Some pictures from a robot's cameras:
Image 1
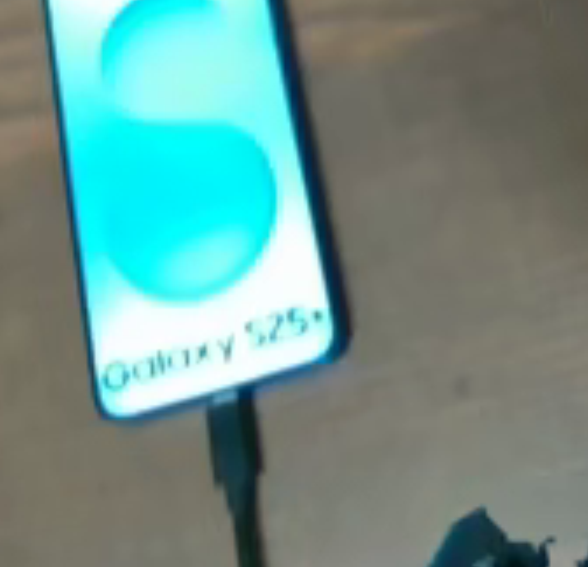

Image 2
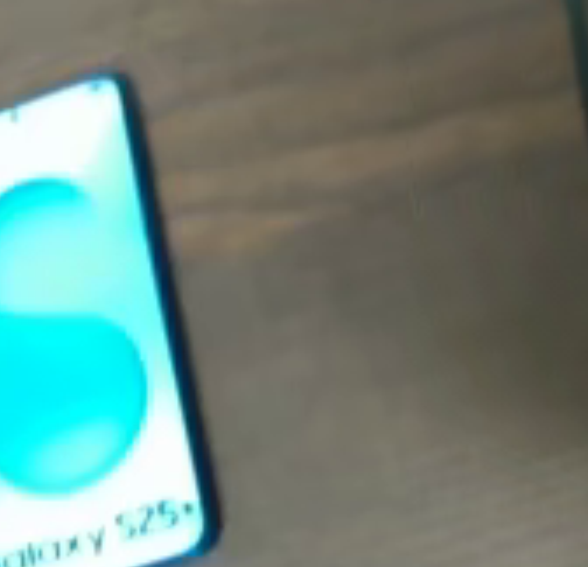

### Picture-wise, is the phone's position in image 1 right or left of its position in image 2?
Right

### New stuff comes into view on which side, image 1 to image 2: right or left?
Right

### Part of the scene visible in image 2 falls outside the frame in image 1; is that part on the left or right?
Right

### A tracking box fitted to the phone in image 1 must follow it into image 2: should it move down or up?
Down

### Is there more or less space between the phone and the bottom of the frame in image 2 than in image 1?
Less

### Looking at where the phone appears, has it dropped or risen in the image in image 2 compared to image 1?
Dropped

